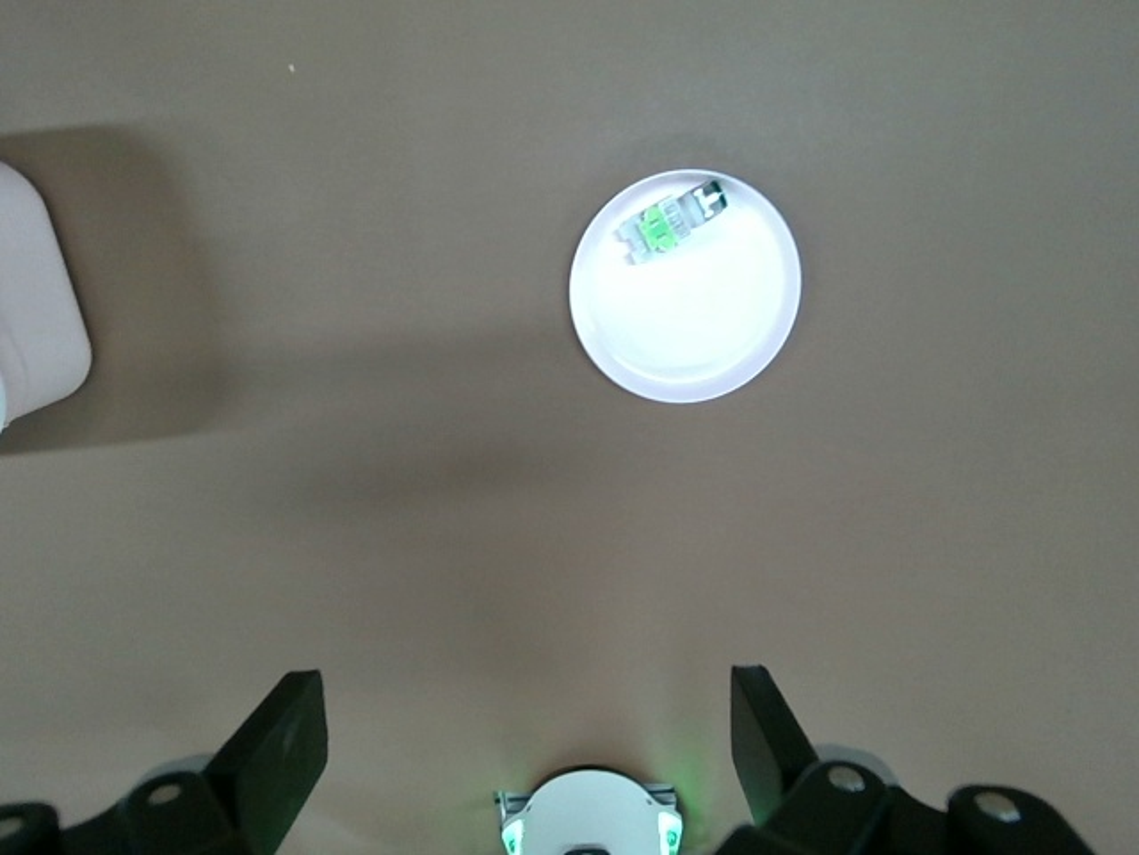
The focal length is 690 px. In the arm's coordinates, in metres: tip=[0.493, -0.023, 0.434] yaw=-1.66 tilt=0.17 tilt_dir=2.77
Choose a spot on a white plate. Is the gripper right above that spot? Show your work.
White plate: at (686, 325)
Where the gripper would land: (579, 359)
Offset right in the image ≈ 0.089 m
Offset up in the image ≈ 0.029 m
Image right, in the arm's axes = (cos(yaw), sin(yaw)) = (cos(-1.66), sin(-1.66)) = (-0.089, -0.996)
Image up, in the arm's axes = (-sin(yaw), cos(yaw)) = (0.996, -0.089)
Move = offset right × image right + offset up × image up = 0.089 × (-0.089, -0.996) + 0.029 × (0.996, -0.089) = (0.021, -0.091) m
Target = tip + move = (0.493, -0.023) + (0.021, -0.091) = (0.514, -0.114) m
Length of the move = √(0.021² + (-0.091)²) = 0.093 m
Lined up (within 0.02 m)? 0.093 ≥ 0.02, so no
